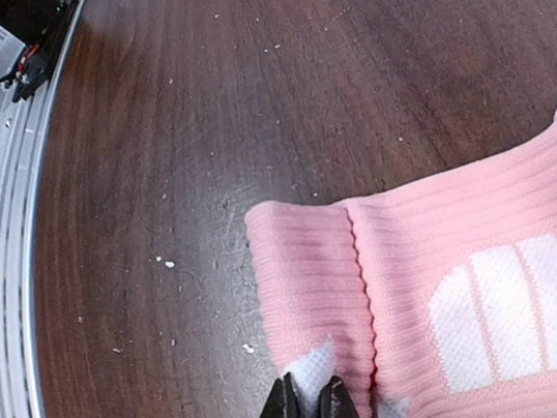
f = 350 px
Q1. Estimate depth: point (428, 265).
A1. Approx. 9.6cm

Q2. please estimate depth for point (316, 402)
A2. Approx. 8.0cm

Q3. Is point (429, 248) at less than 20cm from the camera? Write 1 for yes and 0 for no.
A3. 1

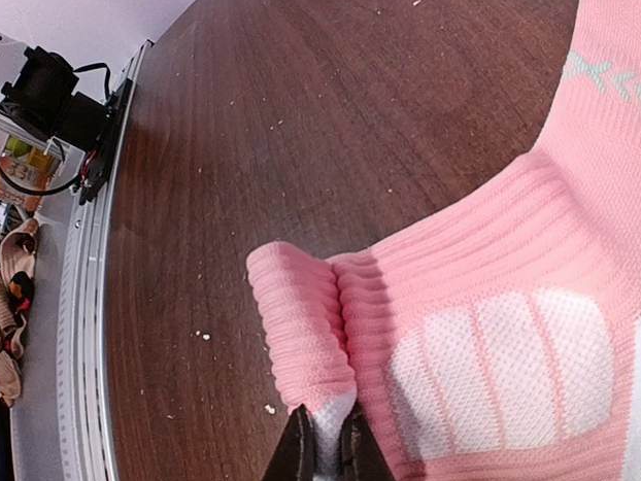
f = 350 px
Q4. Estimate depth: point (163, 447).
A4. Approx. 15.0cm

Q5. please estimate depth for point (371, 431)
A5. Approx. 7.8cm

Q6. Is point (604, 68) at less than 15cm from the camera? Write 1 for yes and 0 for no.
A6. 1

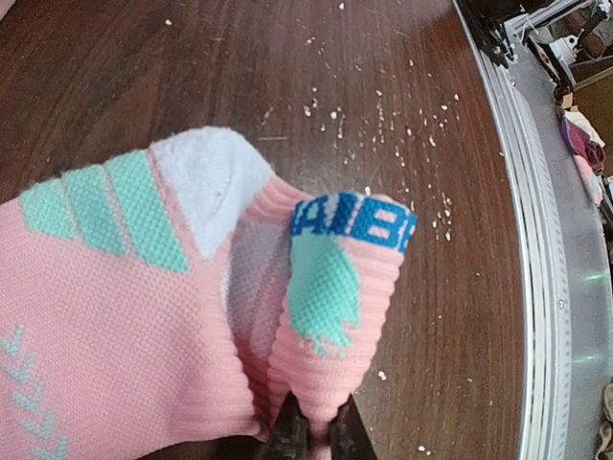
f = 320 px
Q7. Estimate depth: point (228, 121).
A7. Approx. 11.7cm

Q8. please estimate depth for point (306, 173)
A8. Approx. 13.1cm

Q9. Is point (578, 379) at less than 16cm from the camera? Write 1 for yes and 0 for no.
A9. 0

